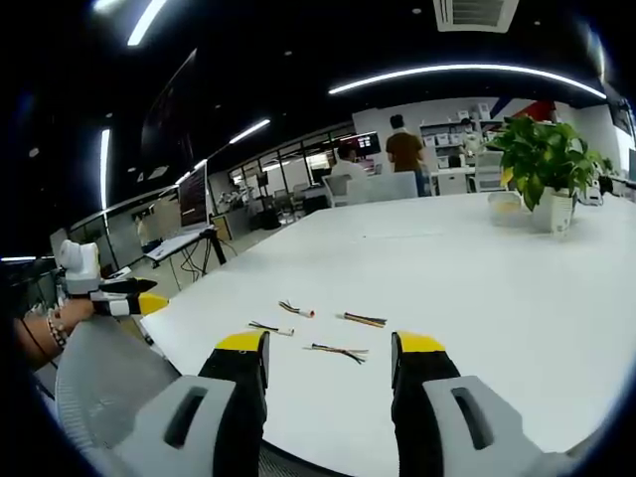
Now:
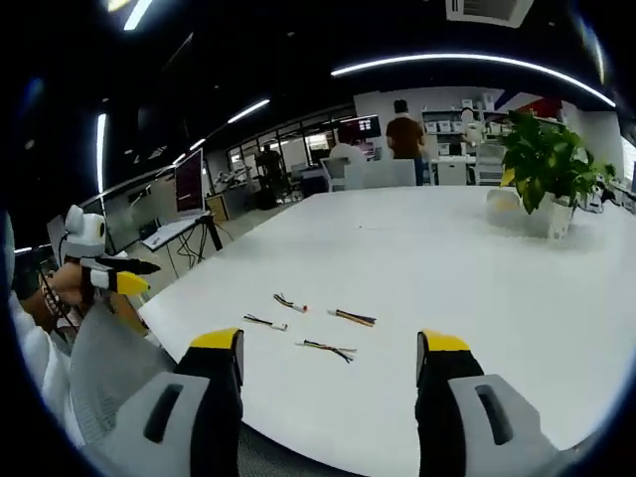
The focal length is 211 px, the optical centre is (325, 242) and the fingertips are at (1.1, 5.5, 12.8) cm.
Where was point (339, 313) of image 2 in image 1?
[347, 316]
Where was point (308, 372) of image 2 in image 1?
[317, 375]
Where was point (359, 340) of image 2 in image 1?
[369, 341]
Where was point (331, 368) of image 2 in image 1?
[341, 370]
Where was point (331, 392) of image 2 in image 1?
[342, 394]
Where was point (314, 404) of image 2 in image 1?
[324, 408]
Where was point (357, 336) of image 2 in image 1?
[367, 337]
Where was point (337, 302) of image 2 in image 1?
[344, 305]
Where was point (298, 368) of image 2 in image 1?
[307, 371]
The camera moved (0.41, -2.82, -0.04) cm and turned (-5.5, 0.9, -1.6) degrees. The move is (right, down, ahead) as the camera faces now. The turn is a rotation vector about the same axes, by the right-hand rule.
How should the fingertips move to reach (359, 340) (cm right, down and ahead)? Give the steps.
In image 1: (369, 341)
Lens distortion: small
Corrected for the turn = (369, 341) rotated by (5.5, -0.9, 1.6) degrees = (362, 318)
Disparity in y = 318 - 340 = -22 px
Pixels from centre = 318 - 242 = 76 px
Depth = (focal length * move down - pixels from centre * move ahead) / disparity = (211 * (-2.82) - 76 * (-0.04)) / (-22) = (-595.02 - (-3.04)) / (-22) = -591.98 / (-22) = 26.9 cm
Right of the camera: about 4.7 cm
Down from the camera: about 13.7 cm
Offset = (right, down, depth) - fingertips = (4.7, 13.7, 26.9) - (1.1, 5.5, 12.8) = (3.6, 8.2, 14.1) cm
Is that point where the fingertips would close? no
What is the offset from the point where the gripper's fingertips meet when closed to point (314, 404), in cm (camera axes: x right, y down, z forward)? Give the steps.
In image 1: (324, 408)
Lens distortion: too large to triangulate
Depth: about 18.8 cm
Right of the camera: about -1.3 cm
Down from the camera: about 18.6 cm
Offset = (right, down, depth) - fingertips = (-1.3, 18.6, 18.8) - (1.1, 5.5, 12.8) = (-2.4, 13.1, 6.0) cm
Is that point where the fingertips would close? no
